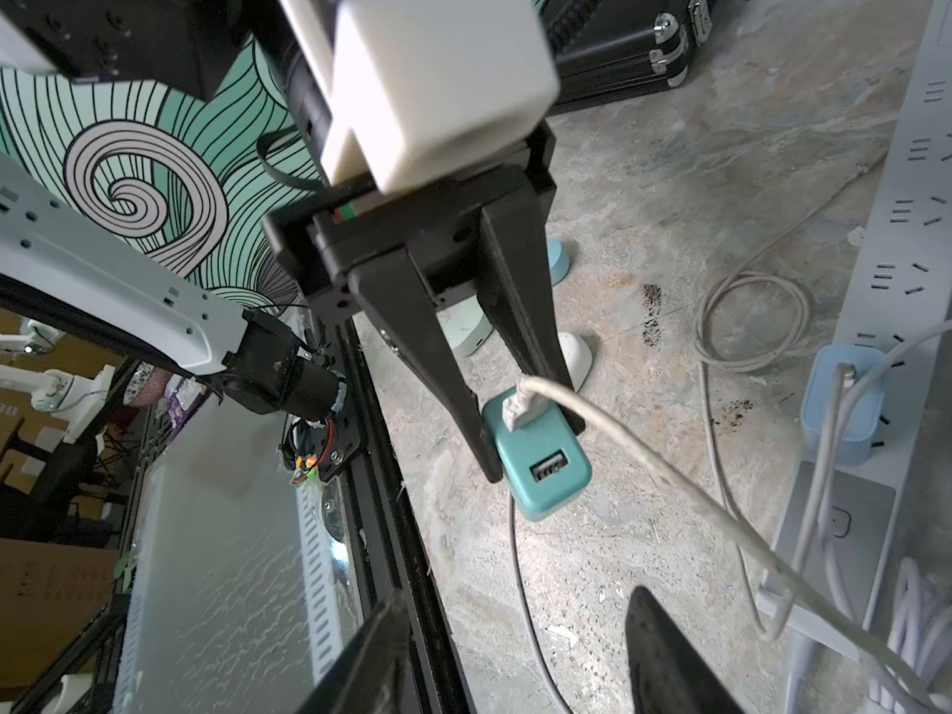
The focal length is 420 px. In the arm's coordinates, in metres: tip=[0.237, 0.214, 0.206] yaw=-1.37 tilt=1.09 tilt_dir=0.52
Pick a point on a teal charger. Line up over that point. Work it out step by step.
Teal charger: pixel (545, 473)
Spot straight below the gripper: (685, 631)
Error right in the image ≈ -0.005 m
Error up in the image ≈ 0.040 m
Image right, in the arm's axes = (cos(yaw), sin(yaw)) = (cos(-1.37), sin(-1.37)) = (0.199, -0.980)
Image up, in the arm's axes = (-sin(yaw), cos(yaw)) = (0.980, 0.199)
Move = error right × image right + error up × image up = -0.005 × (0.199, -0.980) + 0.040 × (0.980, 0.199) = (0.038, 0.013) m
Goal = tip + move = (0.237, 0.214) + (0.038, 0.013) = (0.275, 0.227) m
Distance to move = √(0.038² + 0.013²) = 0.040 m
Lined up before moving (within 0.02 m)? 0.040 ≥ 0.02, so no
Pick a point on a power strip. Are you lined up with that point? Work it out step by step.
Power strip: pixel (909, 213)
Spot straight below the gripper: (685, 631)
Error right in the image ≈ 0.170 m
Error up in the image ≈ 0.198 m
Image right, in the arm's axes = (cos(yaw), sin(yaw)) = (cos(-1.37), sin(-1.37)) = (0.199, -0.980)
Image up, in the arm's axes = (-sin(yaw), cos(yaw)) = (0.980, 0.199)
Move = error right × image right + error up × image up = 0.170 × (0.199, -0.980) + 0.198 × (0.980, 0.199) = (0.228, -0.127) m
Goal = tip + move = (0.237, 0.214) + (0.228, -0.127) = (0.465, 0.087) m
Distance to move = √(0.228² + (-0.127)²) = 0.261 m
Lined up (within 0.02 m)? 0.261 ≥ 0.02, so no
